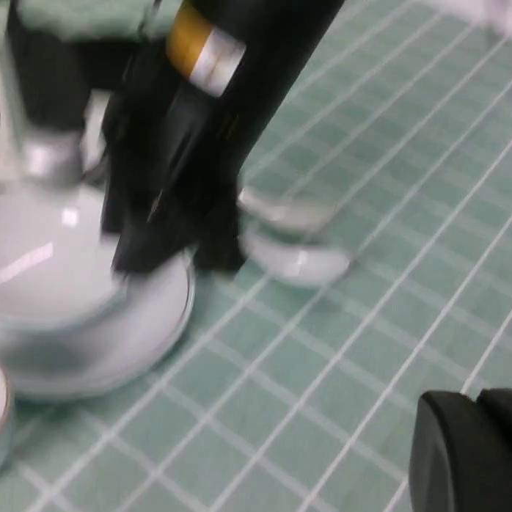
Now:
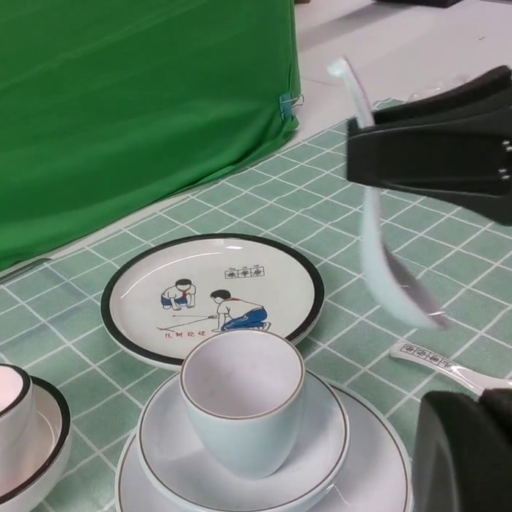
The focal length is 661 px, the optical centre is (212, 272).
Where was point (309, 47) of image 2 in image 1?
out of view
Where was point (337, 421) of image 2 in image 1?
hidden
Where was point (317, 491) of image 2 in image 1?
[104, 301]
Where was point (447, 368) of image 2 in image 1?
hidden
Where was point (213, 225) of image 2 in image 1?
hidden
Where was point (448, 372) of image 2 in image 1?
hidden
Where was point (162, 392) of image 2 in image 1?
out of view
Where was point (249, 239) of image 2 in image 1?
hidden
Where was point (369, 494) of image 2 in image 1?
[152, 301]
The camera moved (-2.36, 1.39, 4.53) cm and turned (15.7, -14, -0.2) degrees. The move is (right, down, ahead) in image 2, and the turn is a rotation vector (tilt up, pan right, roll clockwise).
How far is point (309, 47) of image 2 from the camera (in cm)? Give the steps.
In image 1: out of view, so can't triangulate
Estimated depth ≈ 117.5 cm
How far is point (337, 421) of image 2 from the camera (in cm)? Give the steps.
In image 1: hidden, so can't triangulate
Estimated depth ≈ 40.0 cm
